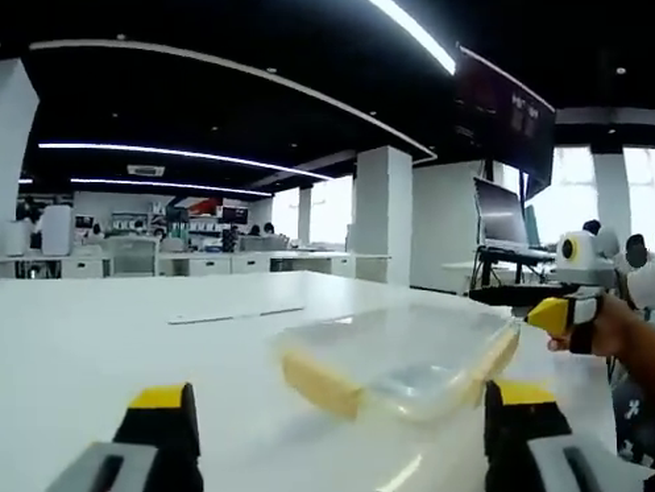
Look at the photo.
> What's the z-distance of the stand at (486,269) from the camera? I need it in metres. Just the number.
0.90
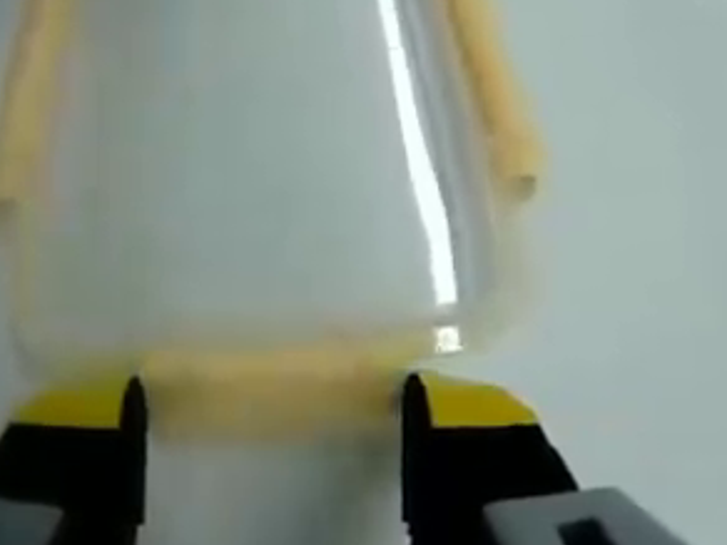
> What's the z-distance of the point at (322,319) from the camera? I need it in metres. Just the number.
0.14
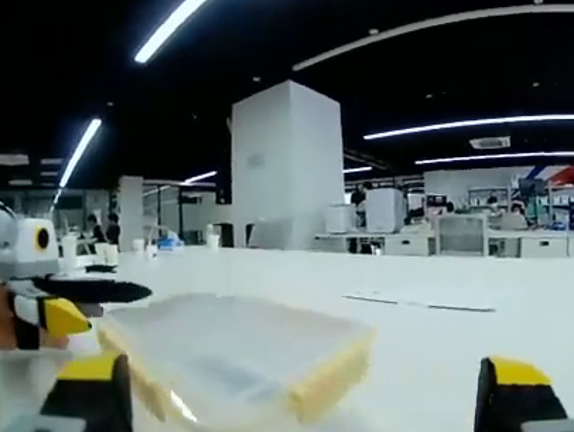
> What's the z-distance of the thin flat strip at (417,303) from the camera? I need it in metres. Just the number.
0.47
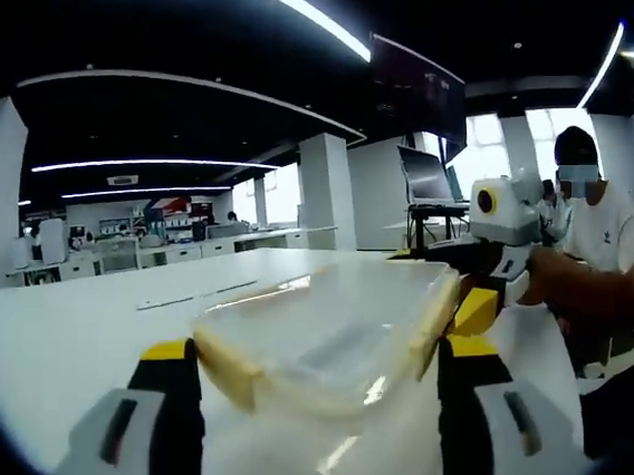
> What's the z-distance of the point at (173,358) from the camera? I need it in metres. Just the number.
0.08
